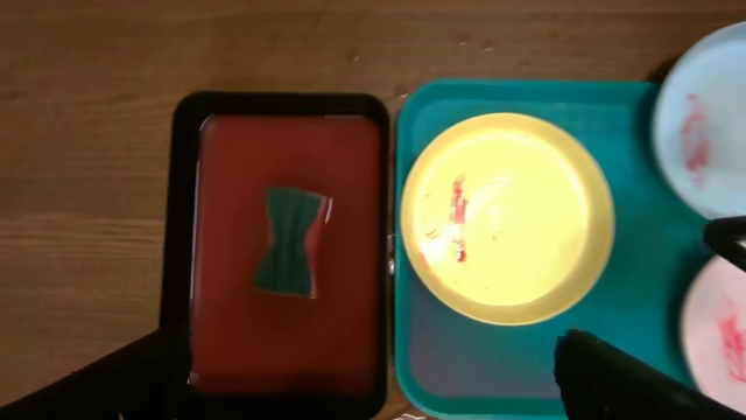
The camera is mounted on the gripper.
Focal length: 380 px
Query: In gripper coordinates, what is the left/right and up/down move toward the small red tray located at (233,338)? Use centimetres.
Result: Left 12.6cm, down 18.0cm
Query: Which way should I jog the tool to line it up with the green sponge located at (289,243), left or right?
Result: Left
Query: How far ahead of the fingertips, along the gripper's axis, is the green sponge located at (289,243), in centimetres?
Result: 20.9cm
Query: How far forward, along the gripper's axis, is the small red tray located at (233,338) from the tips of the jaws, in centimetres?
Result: 18.3cm
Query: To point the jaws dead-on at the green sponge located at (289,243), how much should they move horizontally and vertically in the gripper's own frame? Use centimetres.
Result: Left 7.3cm, down 9.5cm
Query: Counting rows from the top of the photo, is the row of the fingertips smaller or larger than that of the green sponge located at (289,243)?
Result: Larger
